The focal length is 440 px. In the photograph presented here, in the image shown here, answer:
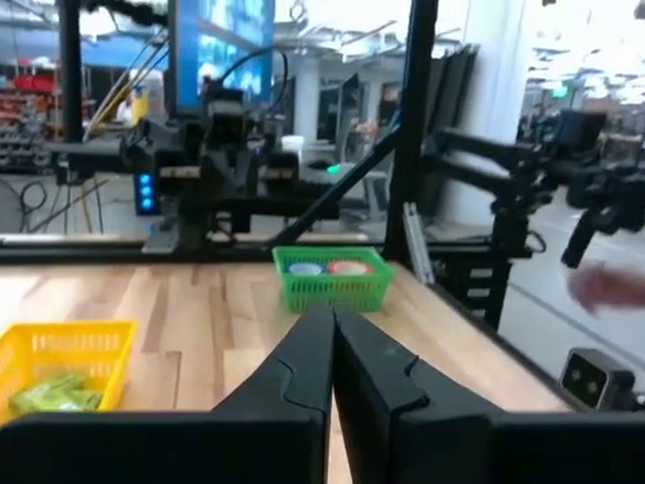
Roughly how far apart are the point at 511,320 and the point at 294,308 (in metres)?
2.39

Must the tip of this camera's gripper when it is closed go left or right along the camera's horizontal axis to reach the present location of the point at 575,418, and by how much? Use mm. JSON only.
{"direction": "right", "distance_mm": 19}

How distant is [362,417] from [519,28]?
13.980 feet

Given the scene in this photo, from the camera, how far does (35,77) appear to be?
3.45 metres

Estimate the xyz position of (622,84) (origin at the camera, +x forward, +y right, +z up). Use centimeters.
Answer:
(379.2, 249.1, 131.5)

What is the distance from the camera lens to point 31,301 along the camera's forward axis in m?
0.54

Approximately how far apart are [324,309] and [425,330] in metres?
0.48

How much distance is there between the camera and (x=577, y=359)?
1.398ft

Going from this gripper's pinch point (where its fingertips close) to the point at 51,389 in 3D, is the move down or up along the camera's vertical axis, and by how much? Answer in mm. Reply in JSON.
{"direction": "down", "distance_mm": 102}

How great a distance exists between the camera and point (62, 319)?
506mm

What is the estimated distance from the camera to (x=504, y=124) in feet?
12.53

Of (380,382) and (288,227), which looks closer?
(380,382)

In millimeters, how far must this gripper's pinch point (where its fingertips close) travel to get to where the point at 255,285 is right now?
554

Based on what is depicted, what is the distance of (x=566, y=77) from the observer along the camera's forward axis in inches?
153.45

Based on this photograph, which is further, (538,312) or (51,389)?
(538,312)

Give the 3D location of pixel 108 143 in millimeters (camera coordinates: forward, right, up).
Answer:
(1006, -515, 237)

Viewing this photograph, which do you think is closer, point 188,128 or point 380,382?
point 380,382

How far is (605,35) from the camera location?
3770 millimetres

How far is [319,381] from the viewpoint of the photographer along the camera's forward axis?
67 millimetres

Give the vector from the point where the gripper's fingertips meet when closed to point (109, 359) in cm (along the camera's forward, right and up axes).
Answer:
(28.8, -20.5, -9.2)

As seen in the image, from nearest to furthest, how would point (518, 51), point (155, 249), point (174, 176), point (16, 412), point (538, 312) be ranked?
point (16, 412) → point (174, 176) → point (155, 249) → point (538, 312) → point (518, 51)

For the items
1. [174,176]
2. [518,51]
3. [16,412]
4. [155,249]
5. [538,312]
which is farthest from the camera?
[518,51]

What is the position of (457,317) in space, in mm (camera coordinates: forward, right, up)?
(596, 180, -102)

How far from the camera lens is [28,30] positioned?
3496 millimetres

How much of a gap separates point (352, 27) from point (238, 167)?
367.7 cm

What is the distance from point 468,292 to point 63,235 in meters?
0.78

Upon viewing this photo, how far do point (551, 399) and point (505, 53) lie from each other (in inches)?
154.82
